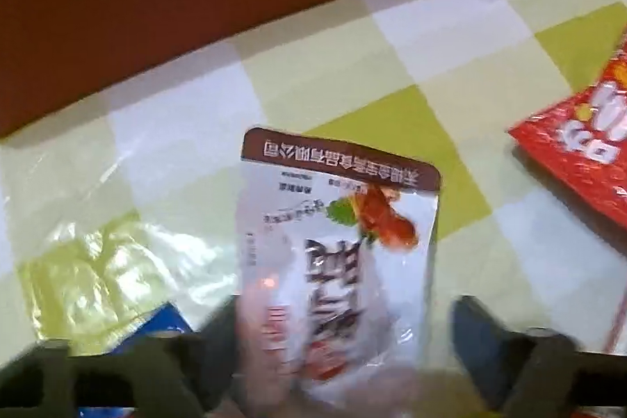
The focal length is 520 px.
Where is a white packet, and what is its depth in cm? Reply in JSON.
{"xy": [312, 260], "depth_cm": 14.5}
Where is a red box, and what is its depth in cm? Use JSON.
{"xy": [3, 46], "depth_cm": 14.3}
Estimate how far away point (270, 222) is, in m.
0.146
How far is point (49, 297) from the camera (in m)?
0.162
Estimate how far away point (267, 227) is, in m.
0.146
